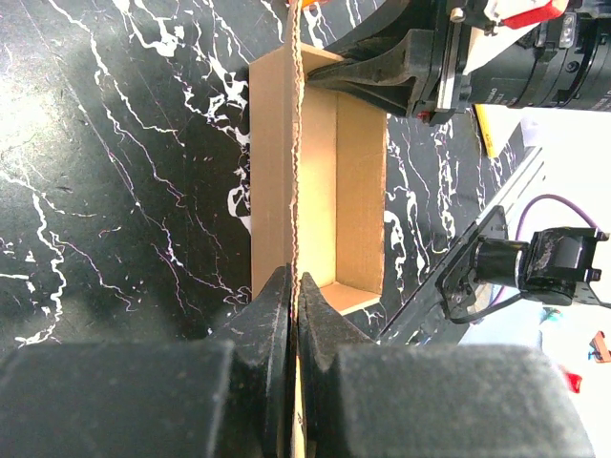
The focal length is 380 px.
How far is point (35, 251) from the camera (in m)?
0.193
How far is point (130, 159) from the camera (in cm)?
22.0
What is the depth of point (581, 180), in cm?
64.9
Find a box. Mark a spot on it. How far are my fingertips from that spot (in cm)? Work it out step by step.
Where the fingertips would meet: pixel (293, 279), depth ≈ 14.9 cm
Box: pixel (317, 138), depth ≈ 30.4 cm
Forward = object depth - fingertip depth = 30.4 - 14.9 = 15.5 cm
Right of the fingertips ≈ 1.7 cm
Down from the fingertips ≈ -9.4 cm
Straight-line distance = sqrt(forward^2 + right^2 + down^2) = sqrt(15.5^2 + 1.7^2 + (-9.4)^2) = 18.2 cm
